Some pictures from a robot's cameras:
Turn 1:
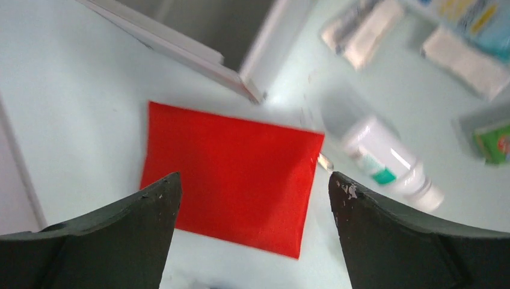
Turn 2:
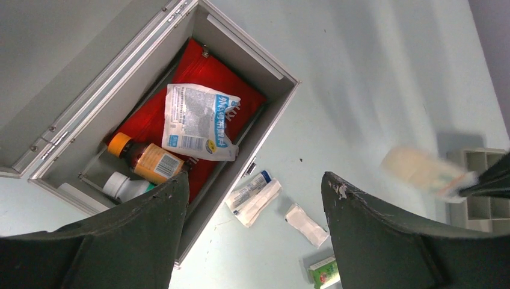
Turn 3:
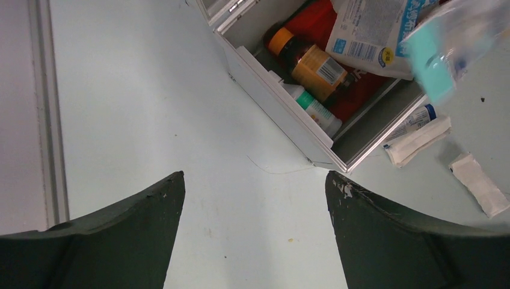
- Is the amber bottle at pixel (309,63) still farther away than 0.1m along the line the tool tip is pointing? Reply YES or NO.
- YES
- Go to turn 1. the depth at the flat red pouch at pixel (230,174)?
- about 0.285m
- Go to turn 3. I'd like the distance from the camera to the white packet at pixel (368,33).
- about 0.267m
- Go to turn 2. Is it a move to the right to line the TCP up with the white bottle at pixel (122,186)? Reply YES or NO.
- NO
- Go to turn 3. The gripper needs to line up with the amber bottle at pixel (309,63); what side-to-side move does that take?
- 0.058m to the right
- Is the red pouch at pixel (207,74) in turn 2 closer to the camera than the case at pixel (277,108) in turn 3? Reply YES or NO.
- NO
